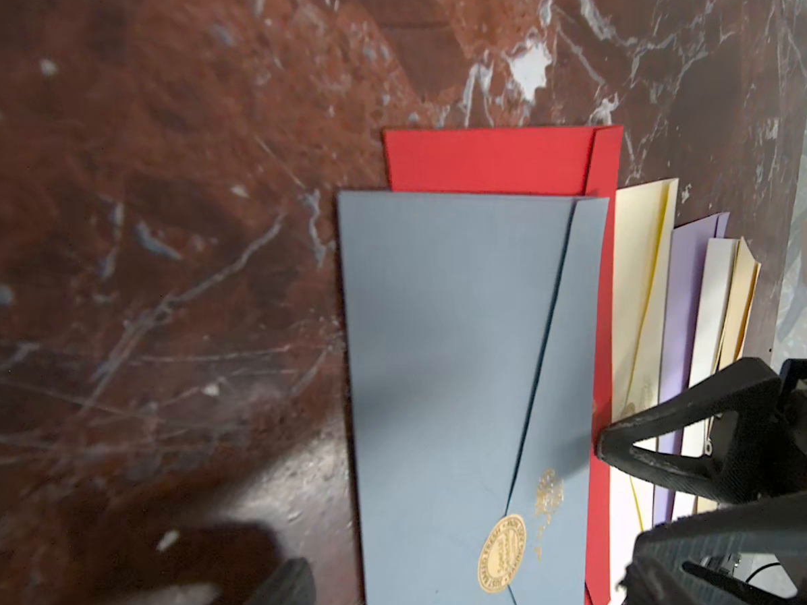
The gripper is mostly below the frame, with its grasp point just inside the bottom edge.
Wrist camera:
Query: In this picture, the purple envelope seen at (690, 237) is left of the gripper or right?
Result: right
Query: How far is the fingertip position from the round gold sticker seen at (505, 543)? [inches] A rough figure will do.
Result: 3
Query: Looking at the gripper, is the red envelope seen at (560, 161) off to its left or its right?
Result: right
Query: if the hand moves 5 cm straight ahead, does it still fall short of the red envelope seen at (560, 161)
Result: yes
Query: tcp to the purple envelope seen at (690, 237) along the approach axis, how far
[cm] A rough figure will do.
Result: 20
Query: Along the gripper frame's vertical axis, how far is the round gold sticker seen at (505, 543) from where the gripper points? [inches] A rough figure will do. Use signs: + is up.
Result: -2
